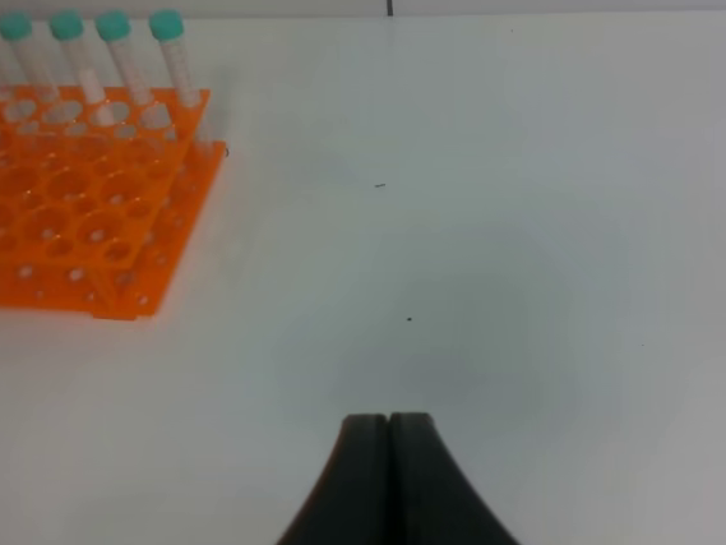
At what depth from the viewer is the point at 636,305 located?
1.550 ft

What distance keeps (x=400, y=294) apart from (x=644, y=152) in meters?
0.217

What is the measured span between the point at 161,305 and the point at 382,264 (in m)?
0.145

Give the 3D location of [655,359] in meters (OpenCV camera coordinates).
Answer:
(0.166, 0.049, 0.446)

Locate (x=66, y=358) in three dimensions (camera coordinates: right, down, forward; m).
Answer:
(-0.181, 0.052, 0.477)

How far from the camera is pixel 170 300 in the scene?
0.502 meters

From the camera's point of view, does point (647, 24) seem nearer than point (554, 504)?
No

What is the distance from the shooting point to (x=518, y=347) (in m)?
0.458

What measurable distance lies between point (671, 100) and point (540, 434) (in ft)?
1.035

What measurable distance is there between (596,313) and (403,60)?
0.979 feet

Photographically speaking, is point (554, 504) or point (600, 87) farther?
point (600, 87)

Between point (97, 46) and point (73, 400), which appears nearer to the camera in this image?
point (73, 400)

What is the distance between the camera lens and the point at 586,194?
538 mm

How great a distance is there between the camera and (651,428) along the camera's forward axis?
1.372 feet

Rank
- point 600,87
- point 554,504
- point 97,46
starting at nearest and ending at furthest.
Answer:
point 554,504, point 600,87, point 97,46

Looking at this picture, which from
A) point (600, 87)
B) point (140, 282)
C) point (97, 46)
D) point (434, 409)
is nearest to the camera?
point (434, 409)

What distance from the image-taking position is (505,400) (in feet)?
1.429

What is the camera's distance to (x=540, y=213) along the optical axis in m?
0.529

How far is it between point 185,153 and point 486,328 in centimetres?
22.8

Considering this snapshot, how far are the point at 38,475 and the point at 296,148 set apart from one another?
29.3cm

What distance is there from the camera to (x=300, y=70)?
0.662 metres

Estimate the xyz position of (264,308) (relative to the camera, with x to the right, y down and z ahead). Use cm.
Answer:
(-6.2, 2.3, 49.2)

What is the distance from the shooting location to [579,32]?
0.667 meters
